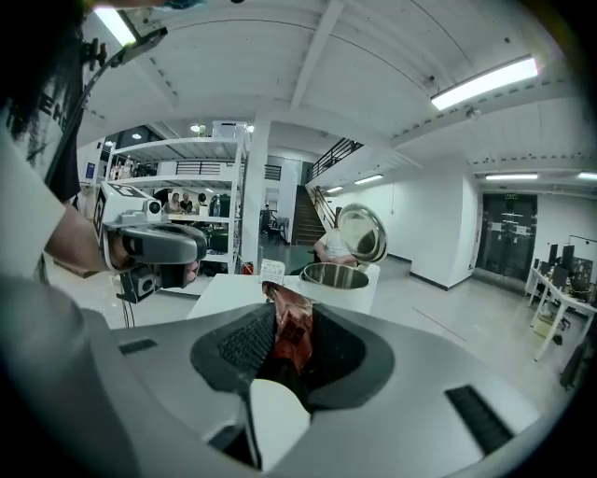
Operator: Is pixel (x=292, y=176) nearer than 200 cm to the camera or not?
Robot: No.
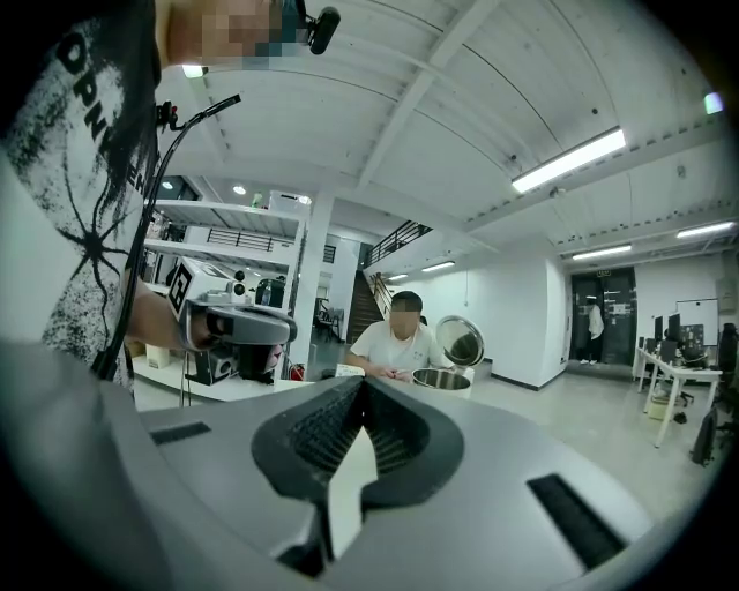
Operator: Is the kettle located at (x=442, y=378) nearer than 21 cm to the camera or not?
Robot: No.
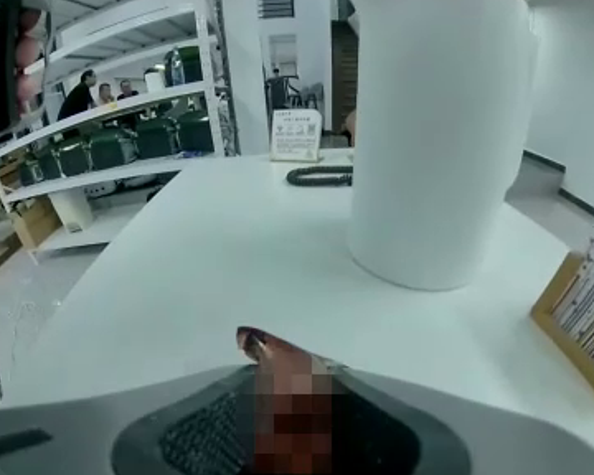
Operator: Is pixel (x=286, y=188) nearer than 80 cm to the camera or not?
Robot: Yes.
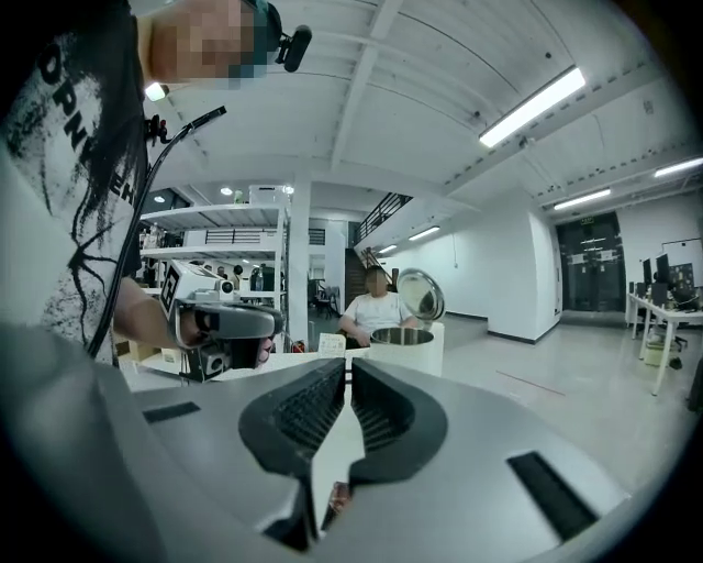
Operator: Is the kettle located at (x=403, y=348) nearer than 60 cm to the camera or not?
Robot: Yes.
